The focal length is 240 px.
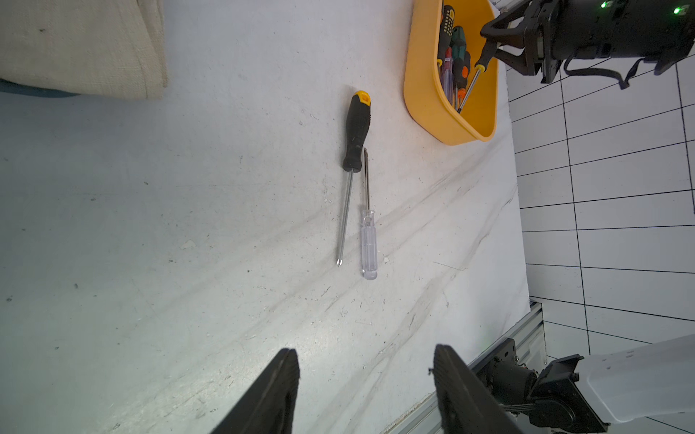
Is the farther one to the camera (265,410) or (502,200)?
(502,200)

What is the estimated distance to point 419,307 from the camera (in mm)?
343

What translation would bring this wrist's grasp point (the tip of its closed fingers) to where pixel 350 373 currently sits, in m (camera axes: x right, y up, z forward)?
(-0.008, -0.108, 0.169)

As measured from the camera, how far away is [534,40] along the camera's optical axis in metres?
0.270

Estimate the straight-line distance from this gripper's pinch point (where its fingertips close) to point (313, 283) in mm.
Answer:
154

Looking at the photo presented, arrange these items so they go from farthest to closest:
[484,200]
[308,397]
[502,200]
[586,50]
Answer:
[502,200] > [484,200] > [586,50] > [308,397]

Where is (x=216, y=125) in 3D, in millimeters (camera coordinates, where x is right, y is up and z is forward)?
(-115, 70, 198)

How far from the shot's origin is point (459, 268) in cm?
41.7

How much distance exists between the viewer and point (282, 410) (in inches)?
2.87

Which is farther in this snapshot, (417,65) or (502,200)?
(502,200)

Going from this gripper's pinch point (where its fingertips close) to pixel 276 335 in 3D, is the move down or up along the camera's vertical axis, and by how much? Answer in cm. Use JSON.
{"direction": "down", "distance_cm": 4.9}

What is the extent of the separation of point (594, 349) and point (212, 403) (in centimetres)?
79.9

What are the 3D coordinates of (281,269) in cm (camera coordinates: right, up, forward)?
(-7.0, -4.5, 22.3)

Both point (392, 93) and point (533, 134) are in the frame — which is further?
point (533, 134)

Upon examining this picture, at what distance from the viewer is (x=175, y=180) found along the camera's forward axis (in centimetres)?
17.9

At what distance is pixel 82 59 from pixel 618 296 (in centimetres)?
84.4

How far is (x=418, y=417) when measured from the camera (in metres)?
0.326

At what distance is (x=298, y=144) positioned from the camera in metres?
0.242

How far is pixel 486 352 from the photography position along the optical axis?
0.450 m

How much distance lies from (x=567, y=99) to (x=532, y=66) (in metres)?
0.384

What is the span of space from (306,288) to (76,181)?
17.4 cm

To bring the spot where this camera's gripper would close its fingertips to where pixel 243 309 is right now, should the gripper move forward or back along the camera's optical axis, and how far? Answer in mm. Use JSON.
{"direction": "forward", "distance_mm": 107}

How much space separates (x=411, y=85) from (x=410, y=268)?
9.08 inches

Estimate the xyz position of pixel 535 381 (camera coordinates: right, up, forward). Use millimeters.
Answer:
(282, -244, 386)

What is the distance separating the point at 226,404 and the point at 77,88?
0.181 meters

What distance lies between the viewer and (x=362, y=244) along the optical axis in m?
0.279

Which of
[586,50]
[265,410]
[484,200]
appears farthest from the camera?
[484,200]
